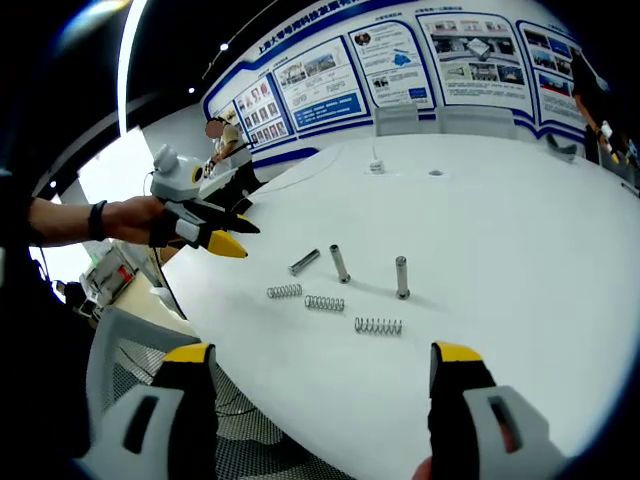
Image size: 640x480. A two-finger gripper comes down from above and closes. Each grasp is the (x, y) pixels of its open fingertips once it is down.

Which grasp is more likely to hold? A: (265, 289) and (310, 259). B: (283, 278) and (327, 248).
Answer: B

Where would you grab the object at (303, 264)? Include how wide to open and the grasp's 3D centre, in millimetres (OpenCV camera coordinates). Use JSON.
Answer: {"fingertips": [[287, 277], [324, 249]], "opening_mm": 78, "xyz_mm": [-29, 26, 341]}

